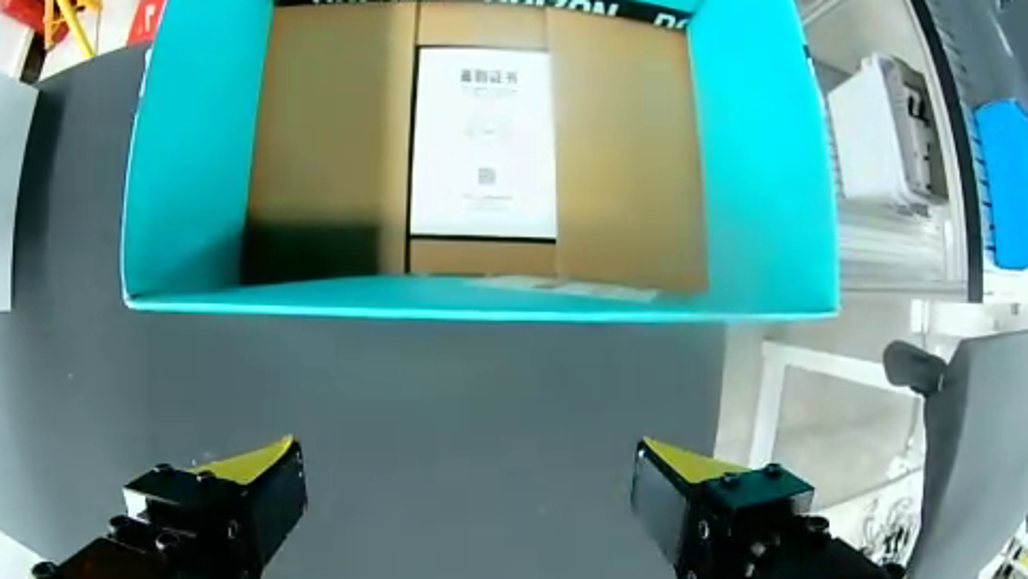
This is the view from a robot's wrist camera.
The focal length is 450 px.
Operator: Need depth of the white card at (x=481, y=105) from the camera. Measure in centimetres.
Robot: 34.7 cm.
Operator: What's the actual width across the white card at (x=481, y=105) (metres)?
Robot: 0.113 m.
